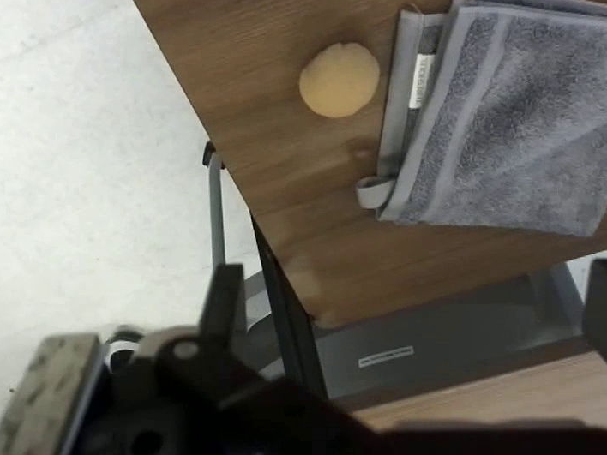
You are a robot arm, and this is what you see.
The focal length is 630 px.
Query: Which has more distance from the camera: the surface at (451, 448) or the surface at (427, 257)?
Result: the surface at (427, 257)
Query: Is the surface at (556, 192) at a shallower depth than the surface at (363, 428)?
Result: no
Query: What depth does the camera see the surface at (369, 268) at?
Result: roughly 538 millimeters
